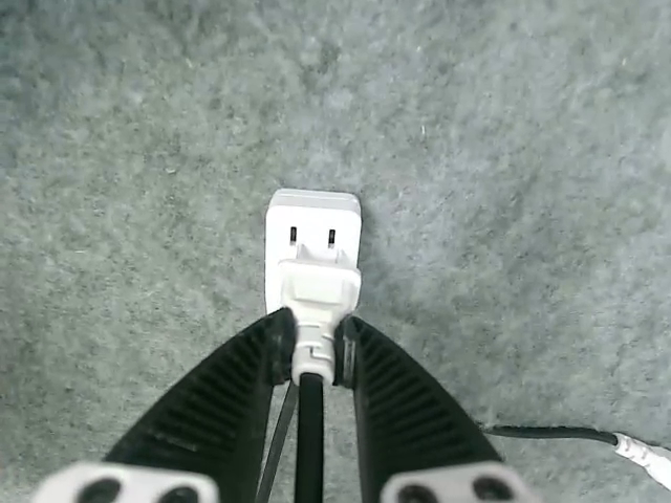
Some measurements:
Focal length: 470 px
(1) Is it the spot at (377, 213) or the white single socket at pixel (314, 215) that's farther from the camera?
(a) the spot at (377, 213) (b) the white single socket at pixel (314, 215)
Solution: a
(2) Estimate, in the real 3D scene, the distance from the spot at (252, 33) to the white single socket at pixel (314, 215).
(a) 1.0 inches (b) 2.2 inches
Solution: b
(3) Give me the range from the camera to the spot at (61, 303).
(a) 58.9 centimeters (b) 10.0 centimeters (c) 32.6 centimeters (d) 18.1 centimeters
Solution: d
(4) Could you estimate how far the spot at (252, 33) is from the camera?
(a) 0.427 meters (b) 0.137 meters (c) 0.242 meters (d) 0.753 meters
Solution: b
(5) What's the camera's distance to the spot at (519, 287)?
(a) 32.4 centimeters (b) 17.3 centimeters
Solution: b
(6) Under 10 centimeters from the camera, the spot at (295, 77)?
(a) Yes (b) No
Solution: b
